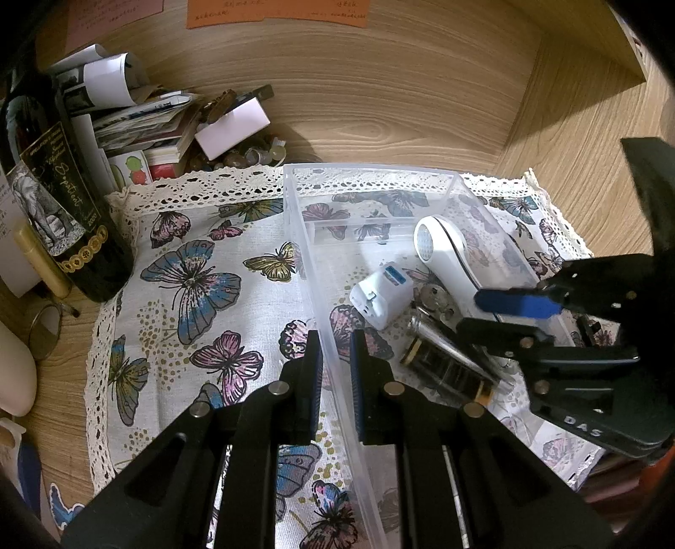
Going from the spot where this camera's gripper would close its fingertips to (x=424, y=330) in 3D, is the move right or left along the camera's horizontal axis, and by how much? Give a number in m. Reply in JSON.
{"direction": "right", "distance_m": 0.061}

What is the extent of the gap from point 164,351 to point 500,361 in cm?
24.9

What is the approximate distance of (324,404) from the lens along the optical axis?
0.485 ft

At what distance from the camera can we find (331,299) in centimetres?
19.9

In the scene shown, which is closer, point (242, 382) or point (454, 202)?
point (242, 382)

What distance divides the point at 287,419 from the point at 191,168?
9.59 inches

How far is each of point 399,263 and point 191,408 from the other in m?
0.204

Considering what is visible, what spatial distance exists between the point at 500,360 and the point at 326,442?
0.453 ft

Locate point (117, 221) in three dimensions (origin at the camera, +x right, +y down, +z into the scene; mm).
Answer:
(-214, -50, 182)

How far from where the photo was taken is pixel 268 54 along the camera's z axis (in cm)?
20.8

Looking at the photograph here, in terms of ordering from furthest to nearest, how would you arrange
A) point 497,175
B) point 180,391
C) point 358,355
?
point 497,175, point 180,391, point 358,355

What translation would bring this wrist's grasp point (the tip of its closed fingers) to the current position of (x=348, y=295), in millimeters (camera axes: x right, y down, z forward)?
(9, -18, 73)

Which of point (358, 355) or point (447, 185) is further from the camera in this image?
point (447, 185)

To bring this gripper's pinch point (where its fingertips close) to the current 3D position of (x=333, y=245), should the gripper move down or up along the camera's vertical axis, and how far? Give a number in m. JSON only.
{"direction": "up", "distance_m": 0.060}

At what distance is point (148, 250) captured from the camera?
0.671 ft

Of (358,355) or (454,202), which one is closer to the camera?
(358,355)

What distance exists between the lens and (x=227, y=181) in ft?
0.708

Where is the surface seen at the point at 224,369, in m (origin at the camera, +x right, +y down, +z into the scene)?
(-0.074, 0.063, 0.151)

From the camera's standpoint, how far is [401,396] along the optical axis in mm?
73

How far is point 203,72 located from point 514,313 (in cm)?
37.0

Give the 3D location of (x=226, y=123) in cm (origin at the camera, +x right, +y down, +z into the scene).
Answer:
(-10.6, -14.3, 20.2)

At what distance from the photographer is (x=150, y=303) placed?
169 mm

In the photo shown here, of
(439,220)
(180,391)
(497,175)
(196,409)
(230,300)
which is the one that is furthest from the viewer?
(497,175)

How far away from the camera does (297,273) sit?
209mm

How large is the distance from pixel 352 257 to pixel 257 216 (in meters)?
0.097

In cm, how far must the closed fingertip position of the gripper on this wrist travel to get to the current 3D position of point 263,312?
7.3

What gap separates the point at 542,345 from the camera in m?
0.096
